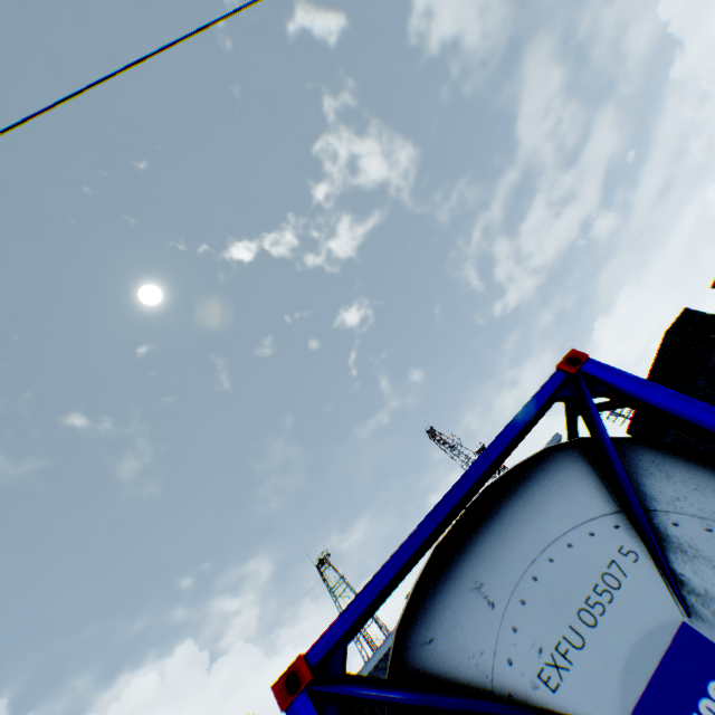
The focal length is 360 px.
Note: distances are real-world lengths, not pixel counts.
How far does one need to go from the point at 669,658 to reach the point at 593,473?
0.94 meters

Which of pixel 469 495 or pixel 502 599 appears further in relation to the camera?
pixel 469 495

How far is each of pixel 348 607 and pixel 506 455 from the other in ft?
4.68

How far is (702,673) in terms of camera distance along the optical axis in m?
1.53

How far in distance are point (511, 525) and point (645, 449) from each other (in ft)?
3.37

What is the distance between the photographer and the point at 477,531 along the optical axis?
2334 millimetres

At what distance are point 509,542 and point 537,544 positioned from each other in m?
0.16

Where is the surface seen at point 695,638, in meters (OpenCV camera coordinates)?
(1.51, 1.26, 1.60)

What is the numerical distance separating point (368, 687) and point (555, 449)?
1.86 m

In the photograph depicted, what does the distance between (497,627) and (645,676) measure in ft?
2.04

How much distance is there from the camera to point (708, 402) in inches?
547

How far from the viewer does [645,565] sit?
184 centimetres

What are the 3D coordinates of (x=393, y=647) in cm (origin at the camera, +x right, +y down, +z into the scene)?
(22, 174, 215)

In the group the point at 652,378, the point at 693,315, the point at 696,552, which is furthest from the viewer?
the point at 652,378

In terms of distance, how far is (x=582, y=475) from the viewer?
2318 mm

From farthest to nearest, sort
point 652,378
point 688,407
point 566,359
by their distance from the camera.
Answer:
point 652,378 > point 566,359 > point 688,407

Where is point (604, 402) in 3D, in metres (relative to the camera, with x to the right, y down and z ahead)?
(1.89, 0.35, 2.73)

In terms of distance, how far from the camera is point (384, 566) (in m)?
2.20

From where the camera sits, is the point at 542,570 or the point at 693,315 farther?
the point at 693,315

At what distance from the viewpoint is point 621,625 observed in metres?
1.71

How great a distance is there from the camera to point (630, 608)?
5.70 feet

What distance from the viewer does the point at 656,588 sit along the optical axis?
1.76 m

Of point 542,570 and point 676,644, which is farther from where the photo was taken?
point 542,570
